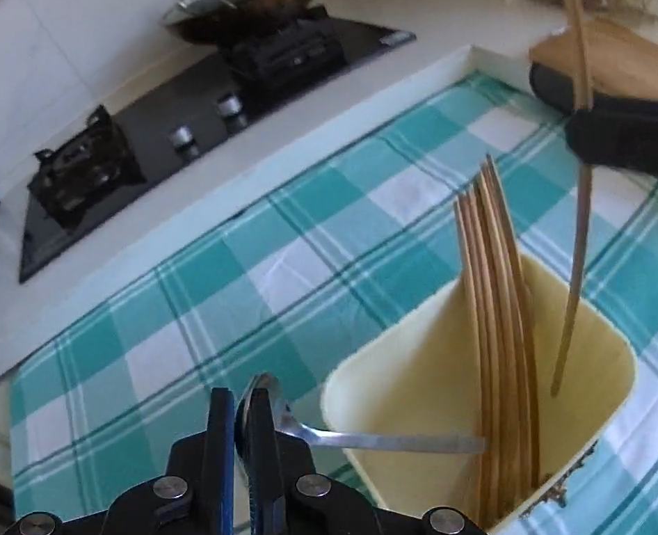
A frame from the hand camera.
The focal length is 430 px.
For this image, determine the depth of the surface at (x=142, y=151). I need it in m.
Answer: 0.659 m
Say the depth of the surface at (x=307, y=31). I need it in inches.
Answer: 27.1 in
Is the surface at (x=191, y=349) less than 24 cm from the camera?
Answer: No
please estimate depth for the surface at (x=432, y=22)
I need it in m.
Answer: 0.677 m
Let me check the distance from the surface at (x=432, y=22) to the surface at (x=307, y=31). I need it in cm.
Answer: 22.9 cm
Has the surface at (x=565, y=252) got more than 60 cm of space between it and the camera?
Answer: No
